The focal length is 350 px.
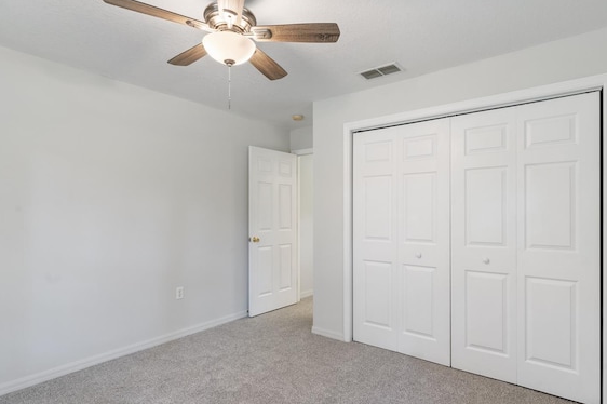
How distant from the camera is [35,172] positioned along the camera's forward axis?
8.66ft

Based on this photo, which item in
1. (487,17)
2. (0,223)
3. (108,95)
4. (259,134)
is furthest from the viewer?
(259,134)

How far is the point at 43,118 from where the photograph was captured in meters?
2.69

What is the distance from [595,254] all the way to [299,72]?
246 cm

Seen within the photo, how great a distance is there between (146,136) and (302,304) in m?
2.83

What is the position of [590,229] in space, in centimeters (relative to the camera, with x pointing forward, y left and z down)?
(225, -186, 18)

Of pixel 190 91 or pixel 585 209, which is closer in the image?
pixel 585 209

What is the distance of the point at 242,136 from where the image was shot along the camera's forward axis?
421 cm

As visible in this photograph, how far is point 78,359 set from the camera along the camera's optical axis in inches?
111

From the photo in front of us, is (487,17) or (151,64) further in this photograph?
(151,64)

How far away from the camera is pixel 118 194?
310 centimetres

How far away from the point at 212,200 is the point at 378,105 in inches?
79.4

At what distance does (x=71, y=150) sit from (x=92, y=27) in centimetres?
106

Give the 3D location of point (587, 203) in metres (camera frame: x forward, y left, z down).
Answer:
(2.26, -1.85, 0.01)

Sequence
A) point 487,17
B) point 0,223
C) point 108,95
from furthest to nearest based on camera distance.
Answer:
point 108,95, point 0,223, point 487,17

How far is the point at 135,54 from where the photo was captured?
259 centimetres

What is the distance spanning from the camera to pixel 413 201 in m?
3.02

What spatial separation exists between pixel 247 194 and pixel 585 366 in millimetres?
3404

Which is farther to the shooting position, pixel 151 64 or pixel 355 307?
pixel 355 307

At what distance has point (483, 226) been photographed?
267cm

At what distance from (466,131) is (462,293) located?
1285 mm

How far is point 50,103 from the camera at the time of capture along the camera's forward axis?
8.94ft

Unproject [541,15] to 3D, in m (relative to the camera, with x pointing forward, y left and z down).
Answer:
(2.04, -1.41, -1.10)
